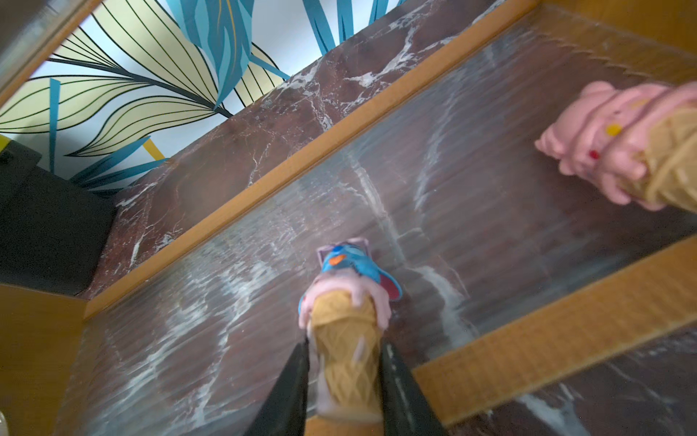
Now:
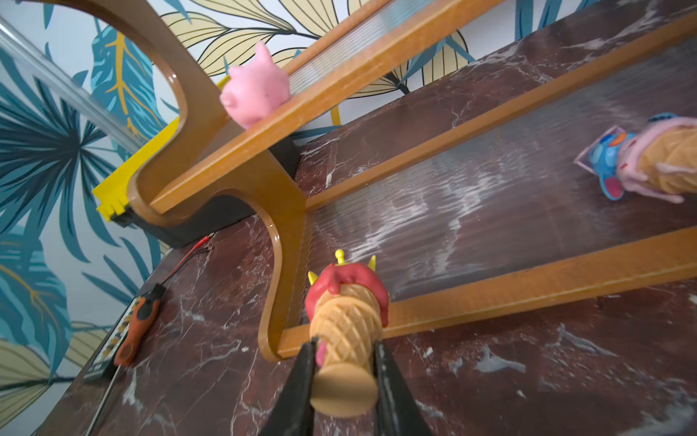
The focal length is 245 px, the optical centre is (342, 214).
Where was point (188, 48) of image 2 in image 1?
out of view
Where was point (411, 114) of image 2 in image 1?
[221, 155]
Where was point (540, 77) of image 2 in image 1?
[324, 118]
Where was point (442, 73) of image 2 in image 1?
[259, 94]
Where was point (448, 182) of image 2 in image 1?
[230, 273]
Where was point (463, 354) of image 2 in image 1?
out of view
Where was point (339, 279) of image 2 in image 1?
moved
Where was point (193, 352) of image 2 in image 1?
out of view
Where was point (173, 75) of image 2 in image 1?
out of view
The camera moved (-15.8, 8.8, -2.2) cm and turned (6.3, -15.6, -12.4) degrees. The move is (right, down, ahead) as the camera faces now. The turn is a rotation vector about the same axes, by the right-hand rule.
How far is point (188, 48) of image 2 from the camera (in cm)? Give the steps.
In image 1: out of view, so can't triangulate
Estimated depth ≈ 47.2 cm
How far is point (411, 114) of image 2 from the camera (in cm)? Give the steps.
In image 1: (221, 155)
Lens distortion: small
With the camera's turn undone = (221, 155) rotated by (-6.3, 15.6, 12.4) degrees = (308, 171)
Disparity in x = 308 - 411 = -103 px
Pixels from centre = 308 - 342 = -34 px
Depth = (focal length · move right - pixels from centre · move ahead) / disparity = (245 · (-15.8) - (-34) · (-2.2)) / (-103) = (-3871 - 74.8) / (-103) = -3945.8 / (-103) = 38.3 cm
